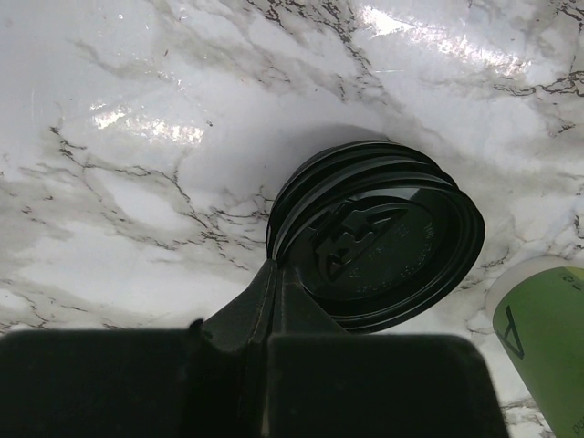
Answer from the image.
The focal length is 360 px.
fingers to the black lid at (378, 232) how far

About 0.046 m

